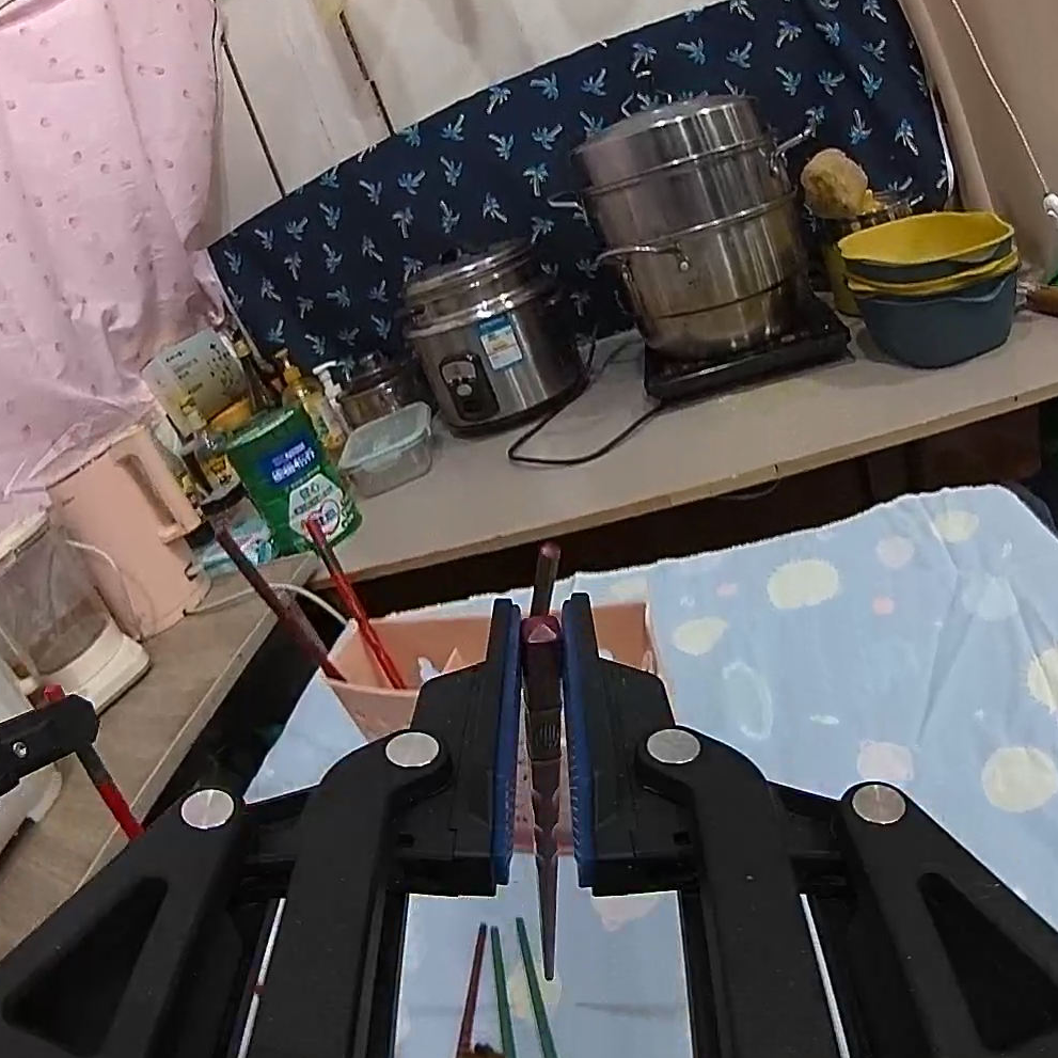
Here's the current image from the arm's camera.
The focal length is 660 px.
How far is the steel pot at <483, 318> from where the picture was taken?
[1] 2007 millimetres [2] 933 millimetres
[2]
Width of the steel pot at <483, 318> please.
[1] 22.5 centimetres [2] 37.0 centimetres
[1]
